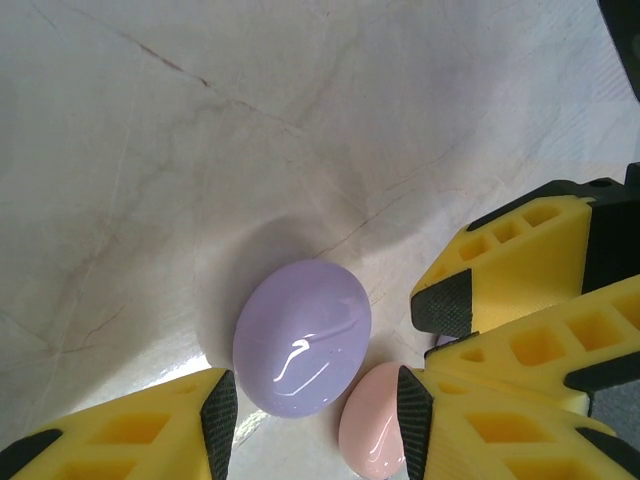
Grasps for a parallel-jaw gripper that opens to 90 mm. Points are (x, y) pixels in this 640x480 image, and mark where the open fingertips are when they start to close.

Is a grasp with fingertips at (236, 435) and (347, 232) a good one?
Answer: Yes

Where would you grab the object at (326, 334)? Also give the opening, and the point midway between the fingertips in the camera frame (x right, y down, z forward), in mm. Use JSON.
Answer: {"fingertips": [[234, 430], [343, 233]], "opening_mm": 71, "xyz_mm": [-7, 28, 127]}

